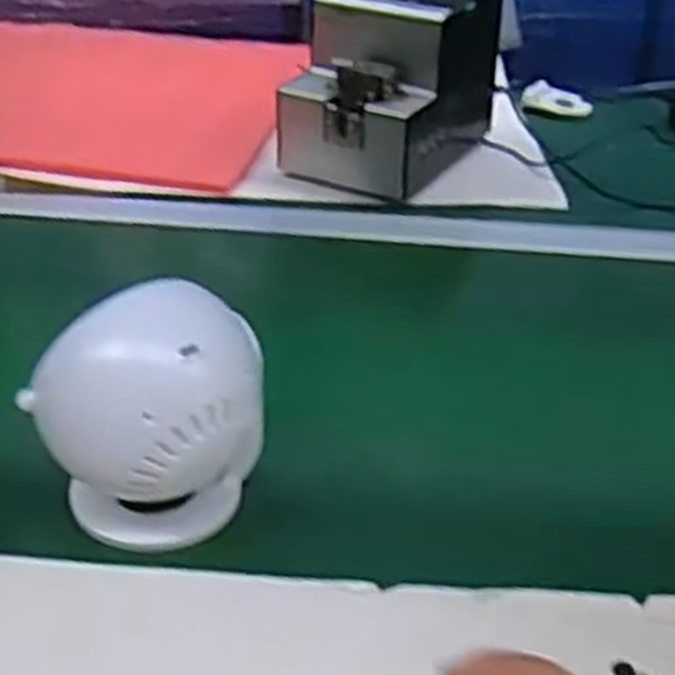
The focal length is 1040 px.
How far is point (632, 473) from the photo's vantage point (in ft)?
3.79

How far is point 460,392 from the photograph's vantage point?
124.9cm

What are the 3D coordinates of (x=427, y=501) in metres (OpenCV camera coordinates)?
(0.106, 0.193, 1.244)

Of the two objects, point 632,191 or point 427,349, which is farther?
point 427,349

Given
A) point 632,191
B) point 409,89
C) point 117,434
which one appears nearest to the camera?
point 117,434

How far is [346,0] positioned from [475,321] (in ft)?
1.53

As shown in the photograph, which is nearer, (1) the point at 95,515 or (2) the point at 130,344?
(2) the point at 130,344

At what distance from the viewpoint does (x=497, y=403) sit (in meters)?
1.24

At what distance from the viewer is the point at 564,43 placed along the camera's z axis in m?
1.22

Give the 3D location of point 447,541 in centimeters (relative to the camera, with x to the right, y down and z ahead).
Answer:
(12.8, 23.7, 122.3)

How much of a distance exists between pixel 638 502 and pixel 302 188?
537mm

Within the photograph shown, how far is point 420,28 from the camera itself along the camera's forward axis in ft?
2.83

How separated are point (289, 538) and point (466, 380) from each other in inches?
11.21

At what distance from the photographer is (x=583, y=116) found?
3.540ft

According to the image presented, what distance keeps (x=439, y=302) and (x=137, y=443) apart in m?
0.81

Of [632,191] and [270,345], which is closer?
[632,191]

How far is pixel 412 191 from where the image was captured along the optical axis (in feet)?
2.83

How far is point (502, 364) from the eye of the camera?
4.052 feet

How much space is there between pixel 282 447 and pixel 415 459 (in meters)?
0.16

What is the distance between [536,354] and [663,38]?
1.317ft

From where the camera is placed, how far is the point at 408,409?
1.26 metres

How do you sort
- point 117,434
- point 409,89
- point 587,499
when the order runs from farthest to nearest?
point 587,499 → point 409,89 → point 117,434

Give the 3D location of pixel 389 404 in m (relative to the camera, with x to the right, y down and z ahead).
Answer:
(0.064, 0.081, 1.272)
